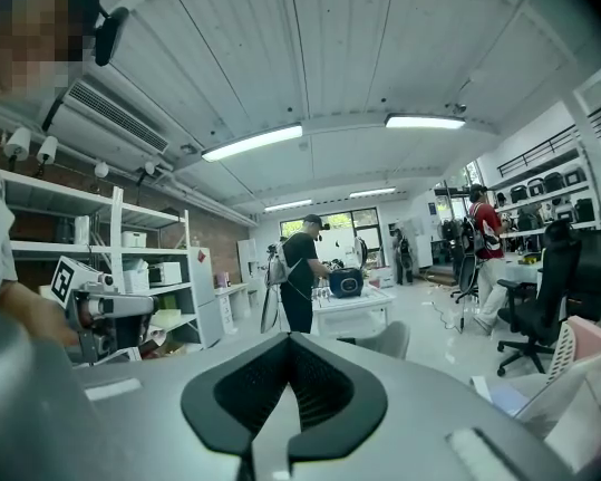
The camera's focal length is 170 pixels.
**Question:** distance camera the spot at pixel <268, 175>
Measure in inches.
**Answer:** Approximately 129.5 in.

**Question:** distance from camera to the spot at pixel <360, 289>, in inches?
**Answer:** It's roughly 50.6 in from the lens.

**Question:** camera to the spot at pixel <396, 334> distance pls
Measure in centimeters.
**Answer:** 68.5 cm.

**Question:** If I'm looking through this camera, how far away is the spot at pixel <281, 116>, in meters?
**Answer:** Somewhere near 1.852 m.

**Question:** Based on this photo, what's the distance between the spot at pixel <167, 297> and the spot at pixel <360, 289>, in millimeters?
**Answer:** My estimate is 2217 mm.

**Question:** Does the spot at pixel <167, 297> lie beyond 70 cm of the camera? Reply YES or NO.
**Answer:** YES

